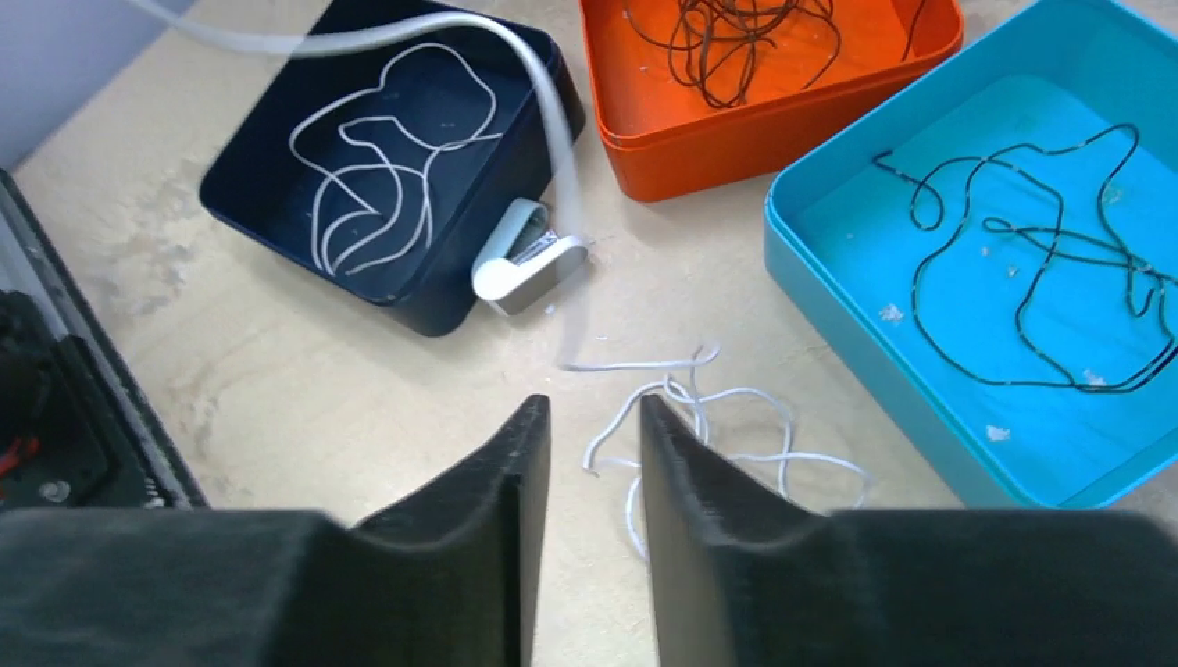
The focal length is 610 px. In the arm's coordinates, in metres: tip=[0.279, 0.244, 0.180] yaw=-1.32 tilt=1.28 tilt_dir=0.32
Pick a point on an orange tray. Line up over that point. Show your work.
Orange tray: pixel (685, 146)
Spot straight below the gripper: (680, 495)
Offset right in the image ~ 0.018 m
Offset up in the image ~ 0.171 m
Image right, in the arm's axes = (cos(yaw), sin(yaw)) = (cos(-1.32), sin(-1.32)) = (0.248, -0.969)
Image up, in the arm's axes = (-sin(yaw), cos(yaw)) = (0.969, 0.248)
Move = offset right * image right + offset up * image up = 0.018 * (0.248, -0.969) + 0.171 * (0.969, 0.248) = (0.170, 0.025) m
New position = tip + move = (0.279, 0.244) + (0.170, 0.025) = (0.449, 0.269) m
Length of the move = sqrt(0.170**2 + 0.025**2) = 0.172 m
Lined up before moving (within 0.02 m)? 0.172 >= 0.02, so no
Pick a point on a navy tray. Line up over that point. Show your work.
Navy tray: pixel (259, 186)
Spot straight below the gripper: (680, 495)
Offset right in the image ~ -0.269 m
Offset up in the image ~ 0.209 m
Image right, in the arm's axes = (cos(yaw), sin(yaw)) = (cos(-1.32), sin(-1.32)) = (0.248, -0.969)
Image up, in the arm's axes = (-sin(yaw), cos(yaw)) = (0.969, 0.248)
Move = offset right * image right + offset up * image up = -0.269 * (0.248, -0.969) + 0.209 * (0.969, 0.248) = (0.136, 0.312) m
New position = tip + move = (0.279, 0.244) + (0.136, 0.312) = (0.415, 0.556) m
Length of the move = sqrt(0.136**2 + 0.312**2) = 0.340 m
Lined up before moving (within 0.02 m)? 0.340 >= 0.02, so no
